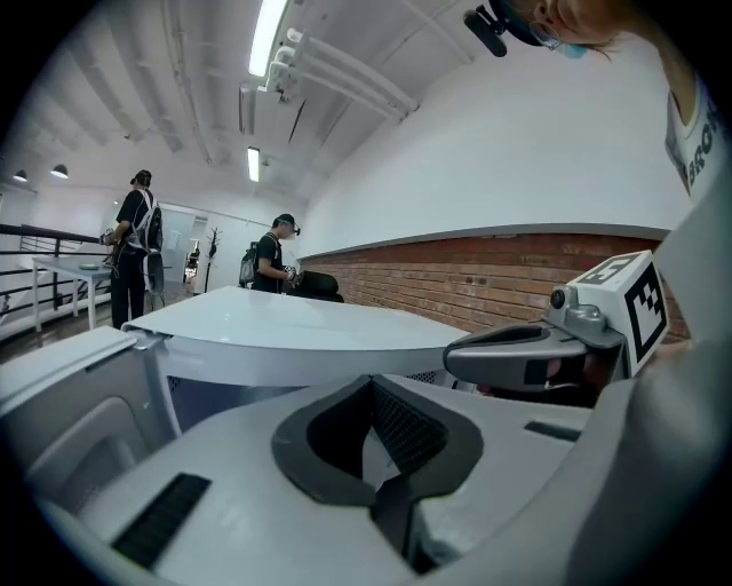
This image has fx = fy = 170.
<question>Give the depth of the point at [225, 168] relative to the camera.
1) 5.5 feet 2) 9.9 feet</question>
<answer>2)</answer>
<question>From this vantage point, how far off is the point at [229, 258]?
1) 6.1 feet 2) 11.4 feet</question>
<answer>2)</answer>
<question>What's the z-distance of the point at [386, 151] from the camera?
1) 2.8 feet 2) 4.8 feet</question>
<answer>2)</answer>
